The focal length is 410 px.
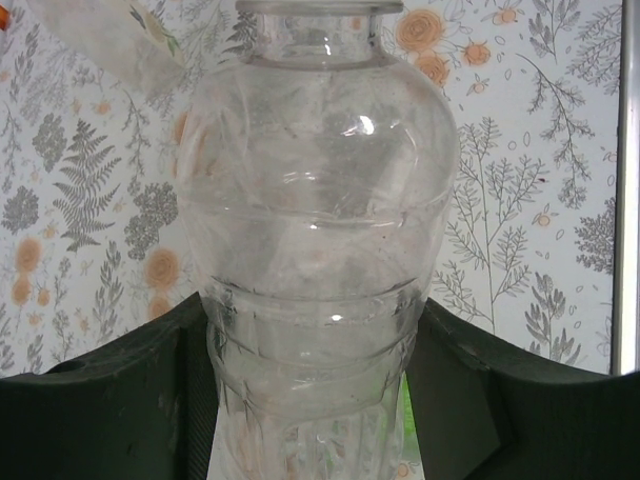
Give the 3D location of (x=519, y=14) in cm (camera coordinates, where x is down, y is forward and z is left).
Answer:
(-18.2, 33.2, -16.1)

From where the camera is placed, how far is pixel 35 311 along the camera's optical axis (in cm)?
45.3

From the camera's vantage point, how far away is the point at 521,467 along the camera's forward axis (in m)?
0.063

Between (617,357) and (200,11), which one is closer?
(617,357)

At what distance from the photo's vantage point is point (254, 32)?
41.4 centimetres

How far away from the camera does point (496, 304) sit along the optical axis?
0.307 meters

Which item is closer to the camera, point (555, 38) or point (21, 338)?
point (555, 38)

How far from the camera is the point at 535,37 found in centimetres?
32.6

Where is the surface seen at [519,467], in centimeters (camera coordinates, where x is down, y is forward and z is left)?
(3.5, 6.4, -3.1)

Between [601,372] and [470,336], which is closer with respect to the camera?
[470,336]

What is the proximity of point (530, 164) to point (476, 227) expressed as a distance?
0.202ft

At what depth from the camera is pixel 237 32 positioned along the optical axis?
0.420 meters

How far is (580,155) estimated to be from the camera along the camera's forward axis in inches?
11.95

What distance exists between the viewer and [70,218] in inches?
17.97

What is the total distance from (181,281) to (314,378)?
0.340m

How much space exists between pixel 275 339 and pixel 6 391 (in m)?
0.048

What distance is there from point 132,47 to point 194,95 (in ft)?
0.237

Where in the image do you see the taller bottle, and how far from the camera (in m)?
(114, 27), 0.345 m
